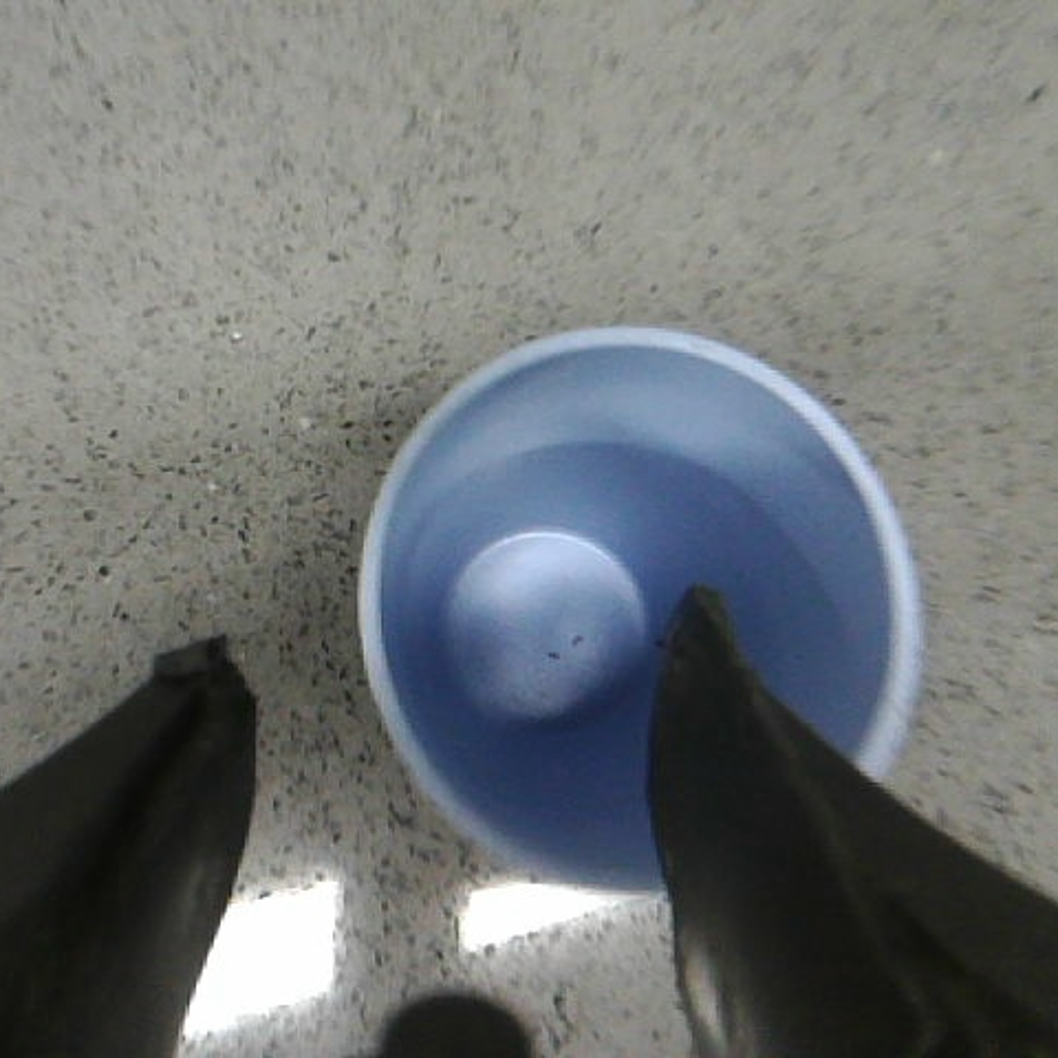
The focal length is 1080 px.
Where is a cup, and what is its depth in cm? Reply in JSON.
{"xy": [616, 468], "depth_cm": 21.3}
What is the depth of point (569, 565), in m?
0.256
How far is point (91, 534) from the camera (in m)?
0.253
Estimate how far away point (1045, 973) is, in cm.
6.5
